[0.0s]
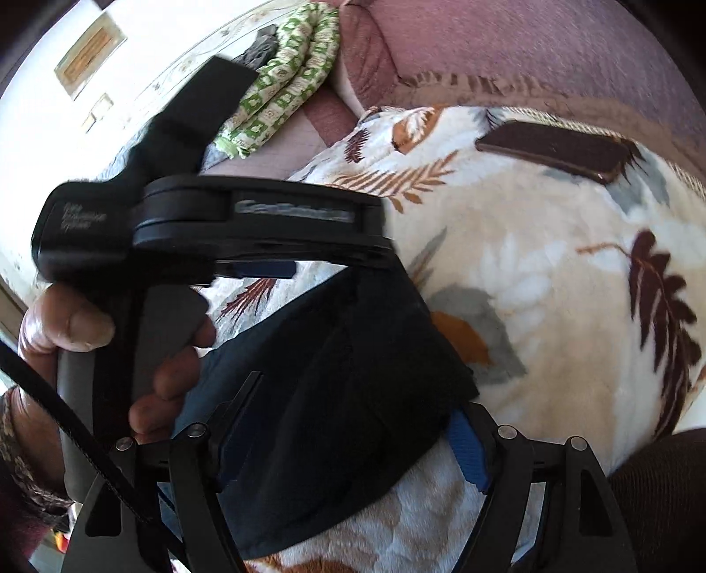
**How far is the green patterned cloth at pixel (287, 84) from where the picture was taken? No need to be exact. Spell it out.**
Eighteen inches

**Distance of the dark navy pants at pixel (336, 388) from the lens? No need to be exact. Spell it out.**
Five inches

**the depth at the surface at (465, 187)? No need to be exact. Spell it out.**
Eight inches

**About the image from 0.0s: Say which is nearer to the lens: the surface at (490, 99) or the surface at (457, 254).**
The surface at (457, 254)

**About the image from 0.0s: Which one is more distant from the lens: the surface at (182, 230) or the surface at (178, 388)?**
The surface at (178, 388)

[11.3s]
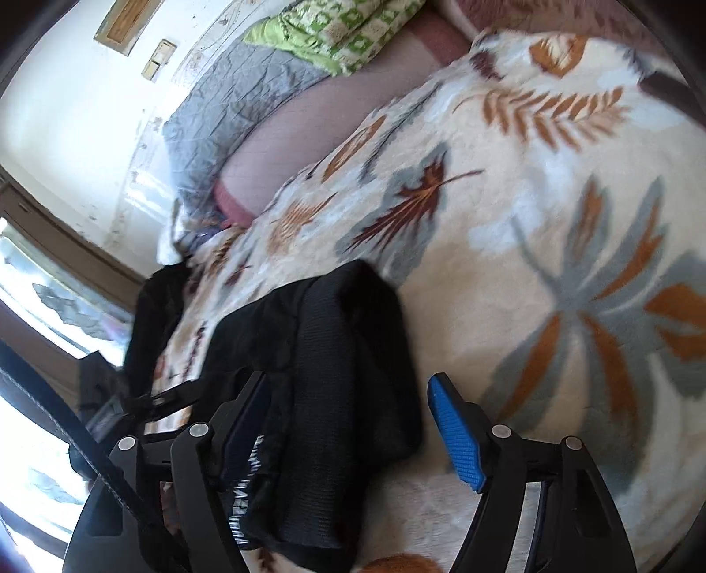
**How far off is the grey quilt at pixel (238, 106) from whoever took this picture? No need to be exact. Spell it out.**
Nineteen inches

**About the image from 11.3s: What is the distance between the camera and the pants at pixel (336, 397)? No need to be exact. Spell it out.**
Five inches

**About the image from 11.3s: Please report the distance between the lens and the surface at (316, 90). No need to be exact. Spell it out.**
Eighteen inches

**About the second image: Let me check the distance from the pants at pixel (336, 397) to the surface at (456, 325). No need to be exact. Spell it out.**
Three inches

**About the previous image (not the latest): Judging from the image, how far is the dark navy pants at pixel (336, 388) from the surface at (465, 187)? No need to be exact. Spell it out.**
Seven inches

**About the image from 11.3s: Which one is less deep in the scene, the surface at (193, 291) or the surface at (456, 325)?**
The surface at (456, 325)

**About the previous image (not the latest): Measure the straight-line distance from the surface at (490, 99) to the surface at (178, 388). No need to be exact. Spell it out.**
Twenty inches

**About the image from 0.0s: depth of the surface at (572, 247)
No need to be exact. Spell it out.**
Four inches

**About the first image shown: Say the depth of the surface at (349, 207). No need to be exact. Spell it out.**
Four inches

